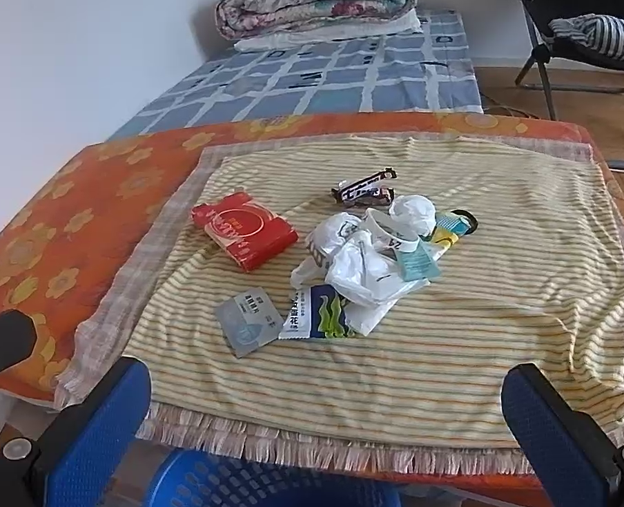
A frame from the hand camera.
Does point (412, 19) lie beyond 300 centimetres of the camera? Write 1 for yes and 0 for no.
0
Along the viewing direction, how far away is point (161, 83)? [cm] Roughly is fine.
~133 centimetres
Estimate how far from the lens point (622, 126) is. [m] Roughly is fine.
~1.20 metres
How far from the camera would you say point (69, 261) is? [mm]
~616 millimetres
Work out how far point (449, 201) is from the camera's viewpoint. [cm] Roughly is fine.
~52 centimetres
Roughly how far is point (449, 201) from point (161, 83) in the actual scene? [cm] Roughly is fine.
~119 centimetres
